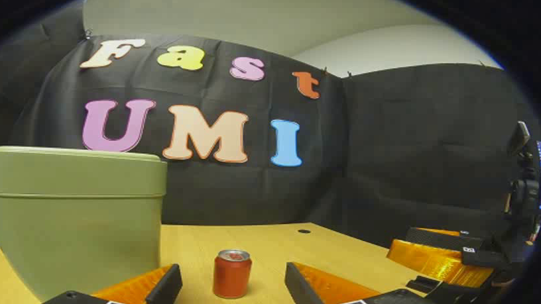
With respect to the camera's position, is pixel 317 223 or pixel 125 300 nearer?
pixel 125 300

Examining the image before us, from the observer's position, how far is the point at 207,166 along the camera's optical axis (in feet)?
2.715

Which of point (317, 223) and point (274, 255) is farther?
point (317, 223)

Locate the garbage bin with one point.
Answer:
(73, 216)

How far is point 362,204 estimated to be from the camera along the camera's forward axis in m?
0.899

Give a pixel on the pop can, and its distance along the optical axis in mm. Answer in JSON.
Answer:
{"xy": [231, 274], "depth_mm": 278}

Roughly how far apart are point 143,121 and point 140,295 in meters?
0.830

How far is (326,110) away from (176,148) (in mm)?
817

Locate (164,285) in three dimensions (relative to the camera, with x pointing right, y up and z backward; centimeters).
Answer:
(-6.1, -8.9, -8.8)

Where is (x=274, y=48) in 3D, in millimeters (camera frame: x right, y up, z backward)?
(109, 1574, -2455)

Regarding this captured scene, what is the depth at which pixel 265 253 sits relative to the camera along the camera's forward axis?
0.548 m

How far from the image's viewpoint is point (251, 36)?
2.215 metres

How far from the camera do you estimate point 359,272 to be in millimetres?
440

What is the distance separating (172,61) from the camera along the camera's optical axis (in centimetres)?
86.6

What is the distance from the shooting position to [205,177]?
2.682 ft

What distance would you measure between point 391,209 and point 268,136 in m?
0.689

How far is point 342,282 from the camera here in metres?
0.097

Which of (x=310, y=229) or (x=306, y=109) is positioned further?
(x=306, y=109)

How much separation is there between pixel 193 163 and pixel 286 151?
17.22 inches
